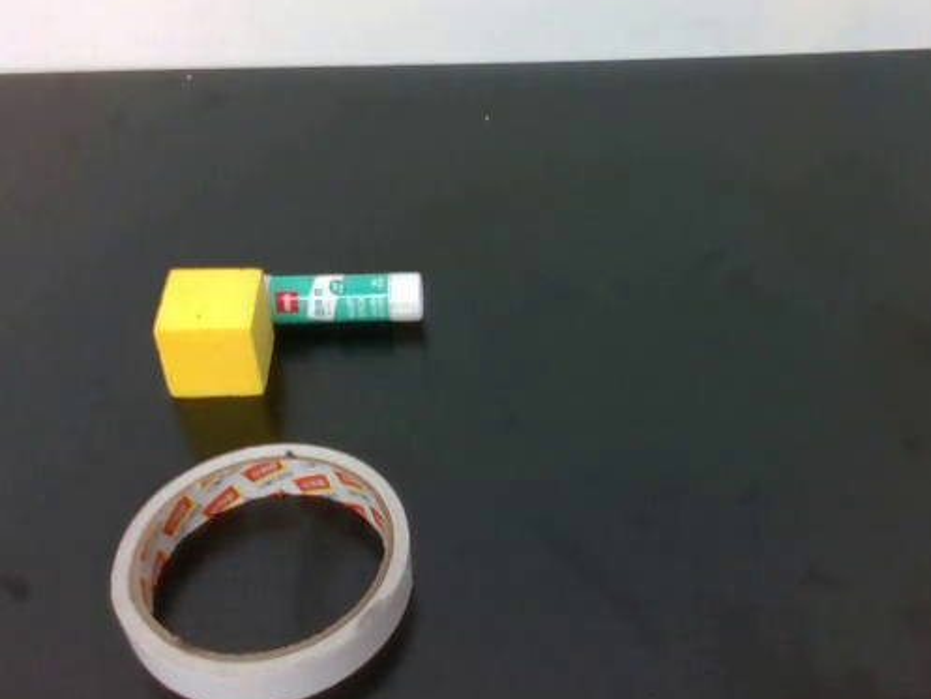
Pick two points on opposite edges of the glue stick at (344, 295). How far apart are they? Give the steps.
Physical size: about 2.0 cm
Edge pixels: (344, 274), (345, 321)
Size in the image = sqrt((345 - 344)^2 + (321 - 274)^2) = 47 px
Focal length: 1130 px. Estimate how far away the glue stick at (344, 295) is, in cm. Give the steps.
Distance from the camera = focal length * physical size / size in the image = 1130 * 2.0 / 47 = 48.1 cm
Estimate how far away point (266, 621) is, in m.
0.380
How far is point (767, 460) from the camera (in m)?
0.442
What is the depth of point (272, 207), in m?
0.555
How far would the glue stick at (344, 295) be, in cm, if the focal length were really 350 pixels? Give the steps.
Distance from the camera = focal length * physical size / size in the image = 350 * 2.0 / 47 = 14.9 cm
